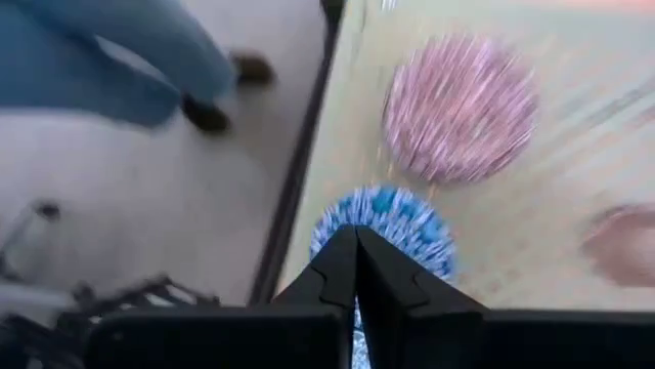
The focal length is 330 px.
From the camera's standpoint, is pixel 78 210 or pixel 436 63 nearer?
pixel 436 63

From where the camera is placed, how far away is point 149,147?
4.186ft

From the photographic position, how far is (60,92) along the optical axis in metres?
0.621

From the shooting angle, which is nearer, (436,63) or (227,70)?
(436,63)

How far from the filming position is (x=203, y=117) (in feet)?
3.850

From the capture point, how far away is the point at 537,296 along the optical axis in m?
0.167

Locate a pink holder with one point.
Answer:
(462,105)

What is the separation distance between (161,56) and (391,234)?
0.816 metres

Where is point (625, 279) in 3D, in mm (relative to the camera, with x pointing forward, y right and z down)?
(160, 146, 47)

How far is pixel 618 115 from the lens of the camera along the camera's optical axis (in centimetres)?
16.3

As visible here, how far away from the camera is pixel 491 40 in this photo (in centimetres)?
17.5

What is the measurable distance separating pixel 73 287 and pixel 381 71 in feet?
5.273

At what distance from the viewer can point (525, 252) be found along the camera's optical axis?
16.8 centimetres

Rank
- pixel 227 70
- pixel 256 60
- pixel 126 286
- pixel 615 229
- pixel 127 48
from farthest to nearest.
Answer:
pixel 126 286, pixel 256 60, pixel 227 70, pixel 127 48, pixel 615 229

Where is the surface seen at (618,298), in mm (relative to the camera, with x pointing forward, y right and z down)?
(161, 143, 57)

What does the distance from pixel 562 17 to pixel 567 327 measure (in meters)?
0.194

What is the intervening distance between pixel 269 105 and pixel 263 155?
183mm

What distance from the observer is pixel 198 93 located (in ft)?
3.375

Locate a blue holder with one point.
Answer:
[384, 228]
